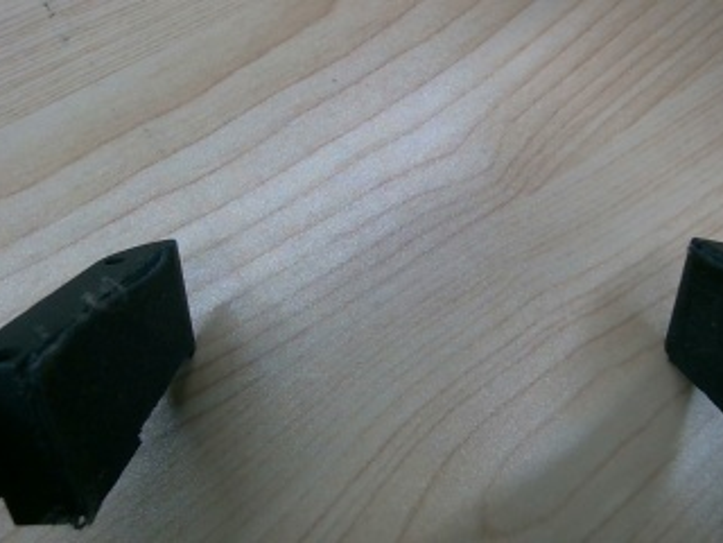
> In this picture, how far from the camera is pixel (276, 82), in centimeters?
~11.9 cm
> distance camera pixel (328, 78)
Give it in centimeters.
~11.9 cm
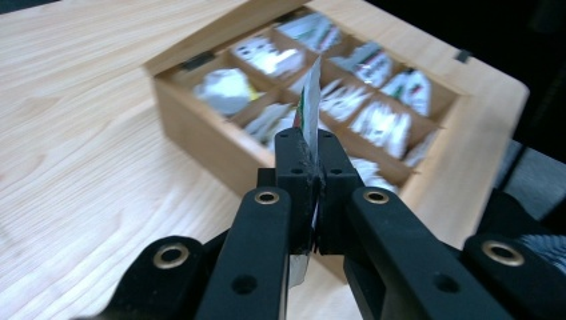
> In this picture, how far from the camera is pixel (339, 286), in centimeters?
~23.8 cm
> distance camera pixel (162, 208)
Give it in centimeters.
~25.1 cm
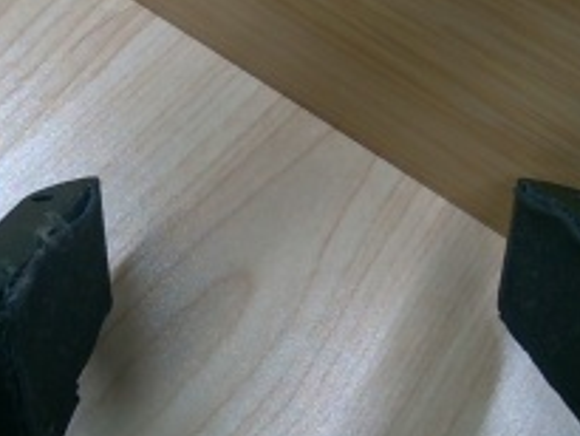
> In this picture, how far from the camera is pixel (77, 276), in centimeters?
~8.0 cm
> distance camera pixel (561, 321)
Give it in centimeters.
~8.0 cm
